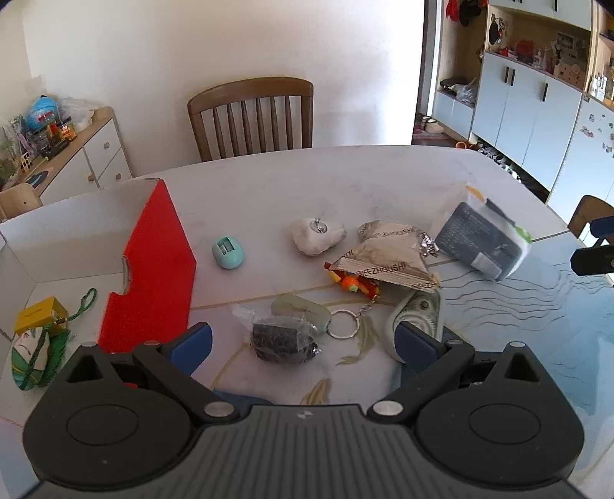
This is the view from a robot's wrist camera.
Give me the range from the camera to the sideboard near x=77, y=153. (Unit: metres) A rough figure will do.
around 0.61 m

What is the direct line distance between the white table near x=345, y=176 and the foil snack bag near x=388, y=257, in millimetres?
around 203 mm

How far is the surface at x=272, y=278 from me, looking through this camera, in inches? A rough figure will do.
around 11 in

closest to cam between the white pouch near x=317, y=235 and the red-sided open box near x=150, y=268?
the red-sided open box

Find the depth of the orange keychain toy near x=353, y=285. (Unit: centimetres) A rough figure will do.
around 25 cm

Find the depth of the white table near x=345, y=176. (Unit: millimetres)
around 411 mm

